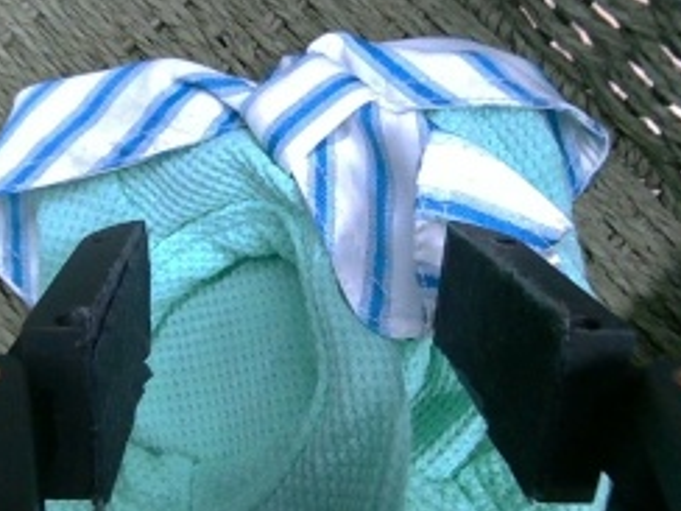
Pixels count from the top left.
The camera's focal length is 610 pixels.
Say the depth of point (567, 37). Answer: Roughly 15.4 centimeters
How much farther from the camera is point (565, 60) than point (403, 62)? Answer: Roughly 4.1 centimeters
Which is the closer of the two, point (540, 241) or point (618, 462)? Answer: Point (618, 462)
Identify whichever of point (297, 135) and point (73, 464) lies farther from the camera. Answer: Point (297, 135)
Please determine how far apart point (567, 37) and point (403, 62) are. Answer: Roughly 5.6 centimeters
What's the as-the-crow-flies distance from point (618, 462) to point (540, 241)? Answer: Roughly 4.5 centimeters
